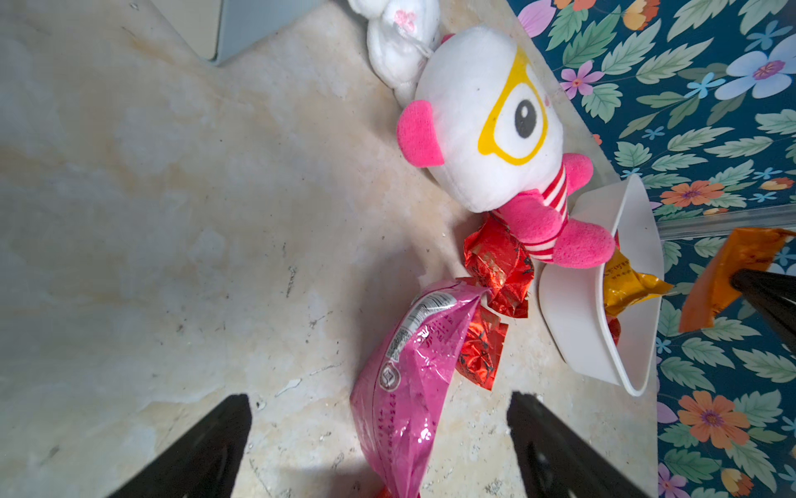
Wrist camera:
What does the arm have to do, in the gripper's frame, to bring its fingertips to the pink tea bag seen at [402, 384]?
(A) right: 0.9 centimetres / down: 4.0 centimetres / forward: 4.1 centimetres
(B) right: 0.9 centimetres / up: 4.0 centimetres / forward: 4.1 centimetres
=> (A) right: 0.9 centimetres / down: 4.0 centimetres / forward: 4.1 centimetres
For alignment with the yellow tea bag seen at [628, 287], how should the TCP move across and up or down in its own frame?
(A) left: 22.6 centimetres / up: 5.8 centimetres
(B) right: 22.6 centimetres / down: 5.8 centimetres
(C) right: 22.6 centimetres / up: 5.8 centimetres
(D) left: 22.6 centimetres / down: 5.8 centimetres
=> (B) right: 22.6 centimetres / down: 5.8 centimetres
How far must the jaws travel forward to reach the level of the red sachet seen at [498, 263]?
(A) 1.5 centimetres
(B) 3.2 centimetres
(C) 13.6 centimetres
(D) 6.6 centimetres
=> (C) 13.6 centimetres
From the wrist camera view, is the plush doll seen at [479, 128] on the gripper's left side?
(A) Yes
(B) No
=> (B) No
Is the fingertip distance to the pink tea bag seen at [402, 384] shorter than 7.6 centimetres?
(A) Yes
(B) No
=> (A) Yes
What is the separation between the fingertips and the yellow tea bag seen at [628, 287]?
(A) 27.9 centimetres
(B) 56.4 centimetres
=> (A) 27.9 centimetres
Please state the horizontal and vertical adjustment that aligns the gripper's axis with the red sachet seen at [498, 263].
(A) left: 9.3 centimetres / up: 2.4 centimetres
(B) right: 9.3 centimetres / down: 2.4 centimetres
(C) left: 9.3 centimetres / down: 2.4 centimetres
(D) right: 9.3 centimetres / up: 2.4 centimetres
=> (B) right: 9.3 centimetres / down: 2.4 centimetres
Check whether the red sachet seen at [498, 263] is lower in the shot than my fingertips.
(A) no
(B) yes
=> (A) no
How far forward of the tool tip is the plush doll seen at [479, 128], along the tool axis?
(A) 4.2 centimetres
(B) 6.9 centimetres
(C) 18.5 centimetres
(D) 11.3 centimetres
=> (D) 11.3 centimetres
